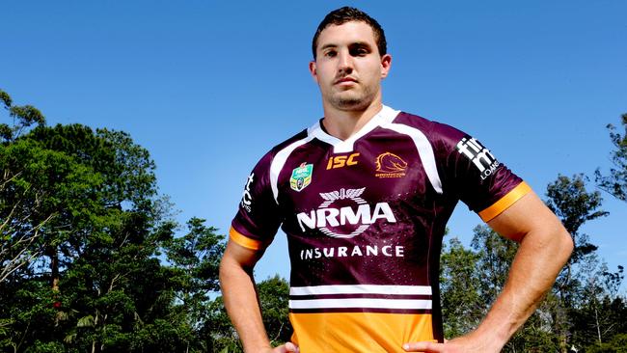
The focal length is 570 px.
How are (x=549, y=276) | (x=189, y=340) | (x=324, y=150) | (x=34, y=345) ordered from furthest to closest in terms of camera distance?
(x=189, y=340) > (x=34, y=345) > (x=324, y=150) > (x=549, y=276)

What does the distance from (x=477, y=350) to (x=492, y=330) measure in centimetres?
15

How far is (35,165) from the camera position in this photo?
33.4 metres

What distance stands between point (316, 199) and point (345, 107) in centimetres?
59

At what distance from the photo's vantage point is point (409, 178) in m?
3.19

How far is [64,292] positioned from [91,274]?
2223 mm

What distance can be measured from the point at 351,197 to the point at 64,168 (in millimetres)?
36022

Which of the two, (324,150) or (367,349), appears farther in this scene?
(324,150)

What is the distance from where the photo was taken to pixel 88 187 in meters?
36.8

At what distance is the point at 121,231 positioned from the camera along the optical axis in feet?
152

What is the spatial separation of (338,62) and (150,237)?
4657 cm

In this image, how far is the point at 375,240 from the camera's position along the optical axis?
3.12 meters

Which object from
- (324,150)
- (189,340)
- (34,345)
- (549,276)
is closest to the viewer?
(549,276)

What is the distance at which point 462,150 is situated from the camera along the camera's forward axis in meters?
3.13

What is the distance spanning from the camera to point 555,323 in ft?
188

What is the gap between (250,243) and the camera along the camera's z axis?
150 inches

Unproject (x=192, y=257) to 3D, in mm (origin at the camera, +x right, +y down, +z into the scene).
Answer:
(-10178, 6772, 47562)

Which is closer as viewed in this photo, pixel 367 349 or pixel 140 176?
pixel 367 349

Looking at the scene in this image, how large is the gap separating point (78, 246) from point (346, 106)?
47.6 metres

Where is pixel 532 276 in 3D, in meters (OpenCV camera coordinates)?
(1.10, 0.50, 2.84)

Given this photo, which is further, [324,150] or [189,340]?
[189,340]

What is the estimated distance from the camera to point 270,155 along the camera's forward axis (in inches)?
153

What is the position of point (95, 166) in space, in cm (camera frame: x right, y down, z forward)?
(-1721, -80, 4475)
